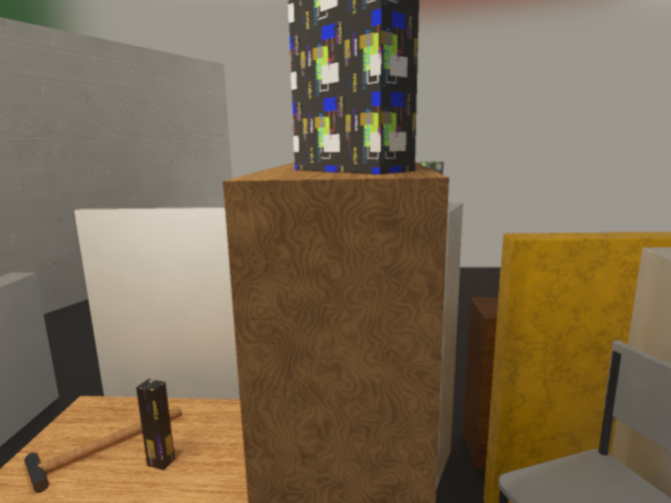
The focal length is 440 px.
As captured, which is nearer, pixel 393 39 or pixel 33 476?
pixel 393 39

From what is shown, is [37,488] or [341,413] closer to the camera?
[341,413]

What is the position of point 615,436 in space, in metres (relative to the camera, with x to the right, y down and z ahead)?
(1.015, 0.671, 1.631)

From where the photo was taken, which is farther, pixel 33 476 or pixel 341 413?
pixel 33 476

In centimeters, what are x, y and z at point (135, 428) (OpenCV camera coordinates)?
(-46.8, 41.4, 102.6)

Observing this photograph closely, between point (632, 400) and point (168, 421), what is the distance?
131.8 cm

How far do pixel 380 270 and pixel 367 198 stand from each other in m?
0.07

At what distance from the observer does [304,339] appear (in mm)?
473

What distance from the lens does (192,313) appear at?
1.25 meters

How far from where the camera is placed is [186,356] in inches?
50.70

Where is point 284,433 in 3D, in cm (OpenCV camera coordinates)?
(-5.8, 20.7, 50.3)

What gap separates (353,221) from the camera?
0.44 metres

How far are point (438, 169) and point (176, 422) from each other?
1294mm

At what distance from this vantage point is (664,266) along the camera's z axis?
136.7 cm

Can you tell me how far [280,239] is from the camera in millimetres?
448

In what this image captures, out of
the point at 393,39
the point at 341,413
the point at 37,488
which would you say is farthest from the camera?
the point at 37,488

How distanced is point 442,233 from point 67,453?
37.81 inches

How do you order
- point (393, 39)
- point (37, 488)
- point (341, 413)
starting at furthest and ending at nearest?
point (37, 488) > point (341, 413) > point (393, 39)

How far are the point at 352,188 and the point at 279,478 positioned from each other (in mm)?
350

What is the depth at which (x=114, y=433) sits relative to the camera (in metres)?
1.00

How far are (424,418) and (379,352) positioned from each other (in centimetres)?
9.1

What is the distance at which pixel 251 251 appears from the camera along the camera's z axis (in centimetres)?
45.4

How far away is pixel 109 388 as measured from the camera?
132.8 centimetres
